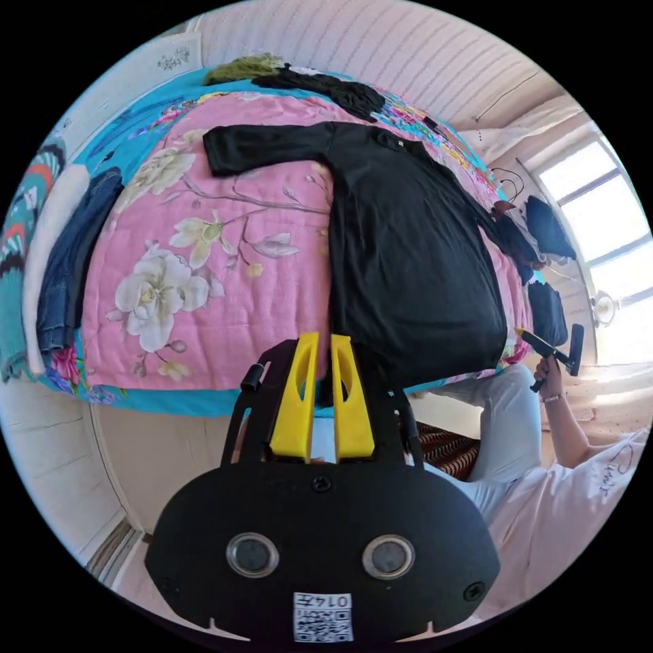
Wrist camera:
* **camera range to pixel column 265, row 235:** 8.4 inches
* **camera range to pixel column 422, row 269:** 11.4 inches
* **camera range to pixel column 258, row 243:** 8.3 inches
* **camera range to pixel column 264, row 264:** 8.3 inches
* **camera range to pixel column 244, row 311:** 7.9 inches
